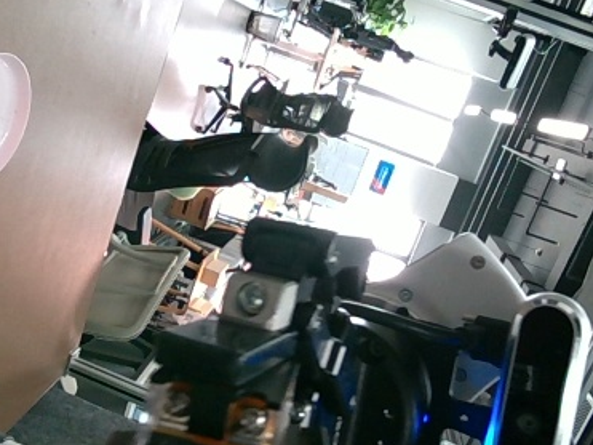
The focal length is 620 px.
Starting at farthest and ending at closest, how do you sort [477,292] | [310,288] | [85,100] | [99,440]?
1. [99,440]
2. [85,100]
3. [477,292]
4. [310,288]

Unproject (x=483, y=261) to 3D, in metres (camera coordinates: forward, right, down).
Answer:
(0.285, 0.084, 0.018)

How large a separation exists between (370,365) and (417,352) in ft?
0.066

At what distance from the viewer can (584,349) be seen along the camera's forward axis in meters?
0.217

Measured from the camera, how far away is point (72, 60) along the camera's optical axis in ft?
3.385

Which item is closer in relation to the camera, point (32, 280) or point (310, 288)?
point (310, 288)

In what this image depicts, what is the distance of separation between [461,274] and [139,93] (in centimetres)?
124.4

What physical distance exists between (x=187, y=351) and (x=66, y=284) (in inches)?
52.91

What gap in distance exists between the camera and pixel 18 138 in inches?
36.01

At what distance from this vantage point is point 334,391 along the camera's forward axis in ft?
0.568

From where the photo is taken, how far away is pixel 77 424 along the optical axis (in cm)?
147.8

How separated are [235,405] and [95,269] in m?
1.502

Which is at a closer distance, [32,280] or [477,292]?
[477,292]

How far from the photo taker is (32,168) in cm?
102.6

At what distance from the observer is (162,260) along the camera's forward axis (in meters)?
2.200

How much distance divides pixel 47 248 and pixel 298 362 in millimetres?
1160

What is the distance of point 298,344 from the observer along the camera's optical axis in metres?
0.154

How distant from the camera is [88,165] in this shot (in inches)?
49.49

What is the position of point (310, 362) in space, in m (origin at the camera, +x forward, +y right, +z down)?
(0.159, 0.004, 0.036)

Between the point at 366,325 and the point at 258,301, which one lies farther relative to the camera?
the point at 366,325

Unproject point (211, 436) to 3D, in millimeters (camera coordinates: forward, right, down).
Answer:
(123, -17, 43)

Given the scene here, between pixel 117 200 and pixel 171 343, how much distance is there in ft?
4.757

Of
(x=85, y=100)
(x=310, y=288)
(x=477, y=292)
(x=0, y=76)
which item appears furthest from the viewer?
(x=85, y=100)
